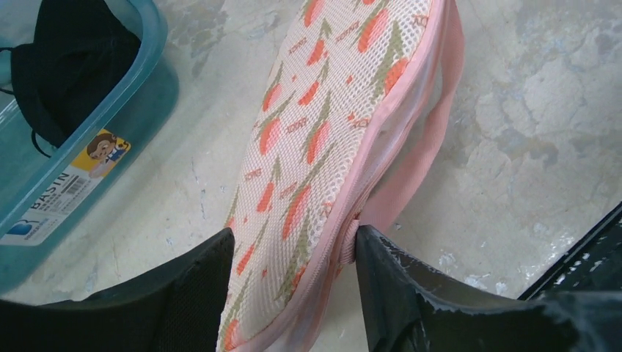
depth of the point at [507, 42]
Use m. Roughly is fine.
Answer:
0.29 meters.
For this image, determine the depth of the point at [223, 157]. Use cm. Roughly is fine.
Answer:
31 centimeters.
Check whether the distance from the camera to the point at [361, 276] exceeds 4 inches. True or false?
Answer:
True.
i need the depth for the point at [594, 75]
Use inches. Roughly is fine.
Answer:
11 inches.
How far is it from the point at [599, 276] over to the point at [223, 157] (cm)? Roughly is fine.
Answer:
32 centimeters.
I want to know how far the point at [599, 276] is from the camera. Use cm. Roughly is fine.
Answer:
23 centimeters.
